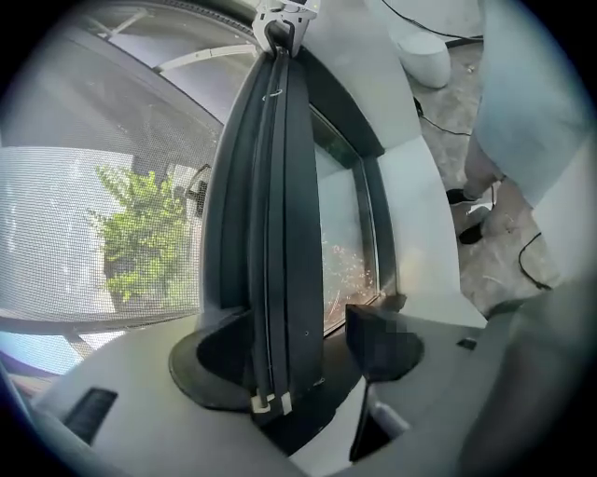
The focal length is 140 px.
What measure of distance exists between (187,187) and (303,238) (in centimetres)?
42.9

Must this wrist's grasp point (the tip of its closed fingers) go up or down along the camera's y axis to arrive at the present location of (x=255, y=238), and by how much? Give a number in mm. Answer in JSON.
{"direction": "up", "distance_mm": 53}

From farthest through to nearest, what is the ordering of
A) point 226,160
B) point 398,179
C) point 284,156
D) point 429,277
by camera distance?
point 398,179 → point 429,277 → point 284,156 → point 226,160

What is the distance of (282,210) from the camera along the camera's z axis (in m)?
0.119

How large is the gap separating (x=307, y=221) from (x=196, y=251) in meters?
0.385

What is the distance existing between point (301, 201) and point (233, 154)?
75 mm

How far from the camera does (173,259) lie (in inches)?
12.07

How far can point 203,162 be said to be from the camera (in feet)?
1.270

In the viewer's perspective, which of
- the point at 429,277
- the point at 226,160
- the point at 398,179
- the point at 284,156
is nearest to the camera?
the point at 226,160

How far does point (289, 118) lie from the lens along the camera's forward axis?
5.46 inches

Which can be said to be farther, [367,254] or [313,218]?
[367,254]

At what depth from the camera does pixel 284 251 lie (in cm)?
11.5

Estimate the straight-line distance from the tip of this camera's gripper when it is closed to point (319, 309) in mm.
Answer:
29

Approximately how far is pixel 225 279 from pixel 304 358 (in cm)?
10.5

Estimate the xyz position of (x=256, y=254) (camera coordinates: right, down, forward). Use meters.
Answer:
(-0.032, 0.013, 0.104)

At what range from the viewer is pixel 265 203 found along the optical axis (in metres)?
0.111

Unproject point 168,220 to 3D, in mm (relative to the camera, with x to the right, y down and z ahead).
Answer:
(-357, -48, 302)

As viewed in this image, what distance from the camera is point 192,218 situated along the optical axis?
356mm

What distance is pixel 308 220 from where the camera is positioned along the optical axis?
0.135 m

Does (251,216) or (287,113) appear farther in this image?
(287,113)

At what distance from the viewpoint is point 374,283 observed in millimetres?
599

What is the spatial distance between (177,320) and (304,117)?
19.85 inches

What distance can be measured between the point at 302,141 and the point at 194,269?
0.418 metres

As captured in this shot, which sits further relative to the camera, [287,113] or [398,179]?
[398,179]

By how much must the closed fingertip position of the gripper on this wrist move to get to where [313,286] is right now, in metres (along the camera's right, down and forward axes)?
(0.005, -0.007, 0.019)

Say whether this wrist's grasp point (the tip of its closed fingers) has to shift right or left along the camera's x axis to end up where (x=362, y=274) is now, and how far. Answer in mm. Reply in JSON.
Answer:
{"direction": "right", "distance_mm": 277}

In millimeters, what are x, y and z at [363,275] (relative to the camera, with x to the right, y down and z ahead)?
(292, 173, 608)
